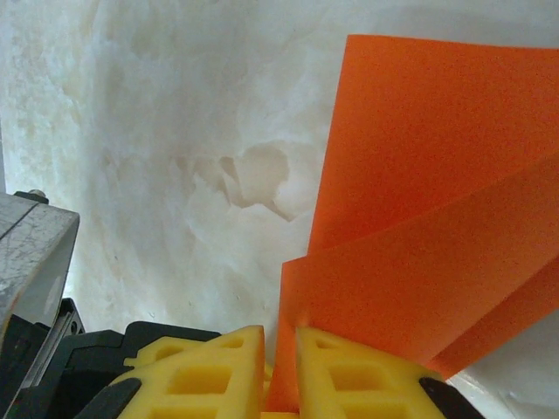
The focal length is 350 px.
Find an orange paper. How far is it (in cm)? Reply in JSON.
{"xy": [435, 223], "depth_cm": 6.1}
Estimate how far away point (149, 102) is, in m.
0.189
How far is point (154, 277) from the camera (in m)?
0.207
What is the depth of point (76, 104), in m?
0.267
